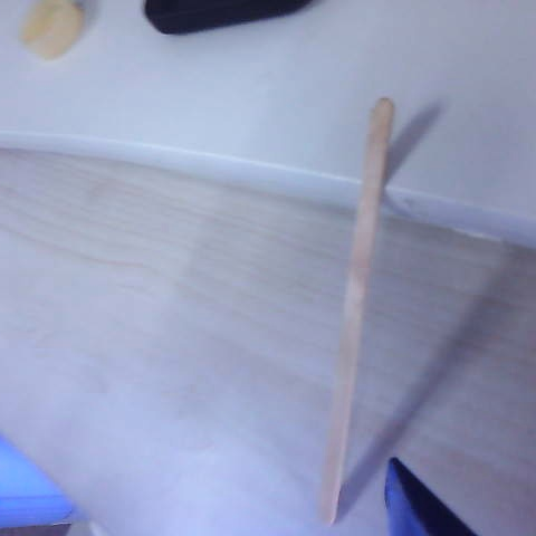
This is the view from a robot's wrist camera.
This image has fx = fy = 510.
Query: How big is the sideways gap from the hand to the stick, and which way?
Result: 0.048m right
Query: What up/down adjustment of the end effector, in its own frame, centers it on the stick?
Result: 0.043m up
Query: how far ahead of the gripper tips is the stick along its axis
Result: Roughly 0.085m
